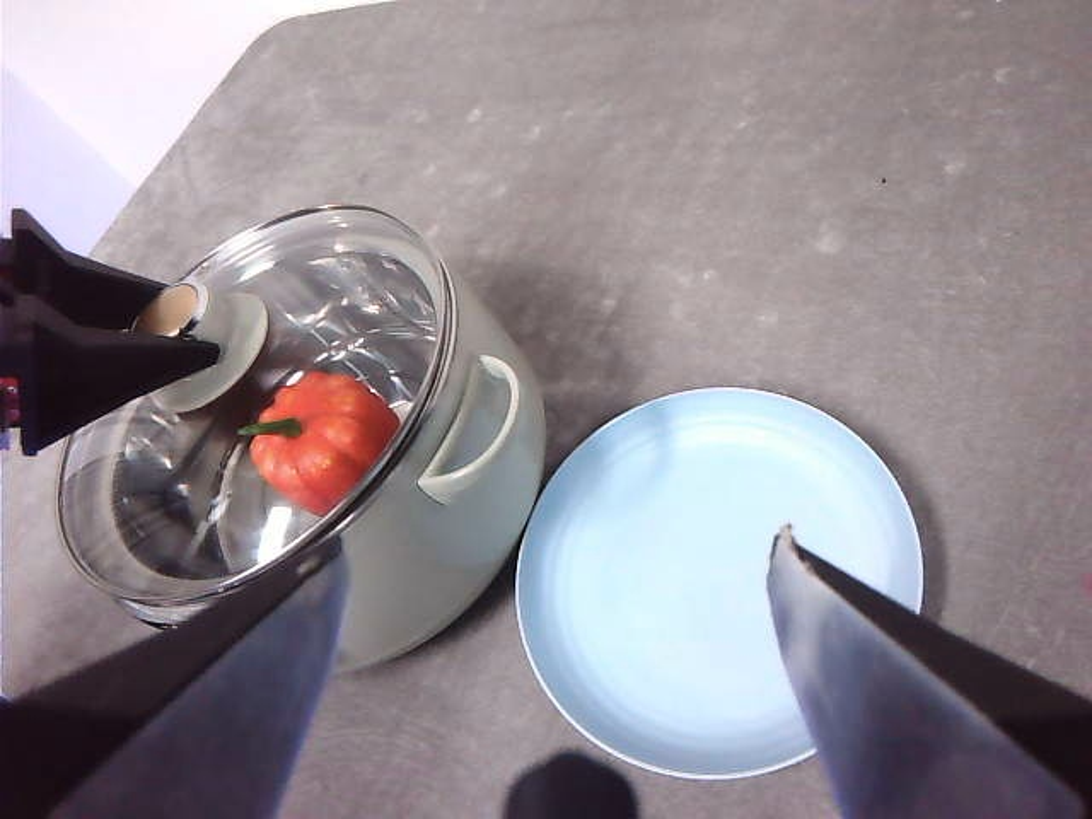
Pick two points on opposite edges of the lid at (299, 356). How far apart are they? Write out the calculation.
Real span ≈ 23.2 cm
Edge pixels: (124, 600), (397, 222)
Apparent span = √((397 - 124)² + (600 - 222)²) = 466 px
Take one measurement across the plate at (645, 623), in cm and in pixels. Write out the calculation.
Real span ≈ 19.8 cm
Edge pixels: (590, 737), (830, 416)
Apparent span = √((830 - 590)² + (737 - 416)²) = 401 px
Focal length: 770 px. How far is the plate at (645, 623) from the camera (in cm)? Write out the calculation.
Distance = focal length × real span / apparent span = 770 × 19.8 / 401 = 38.0 cm
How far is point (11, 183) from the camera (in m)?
1.167
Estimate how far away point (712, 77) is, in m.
0.605
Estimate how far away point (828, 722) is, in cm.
10.8
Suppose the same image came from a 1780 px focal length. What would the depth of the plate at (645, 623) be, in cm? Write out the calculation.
Distance = focal length × real span / apparent span = 1780 × 19.8 / 401 = 87.9 cm
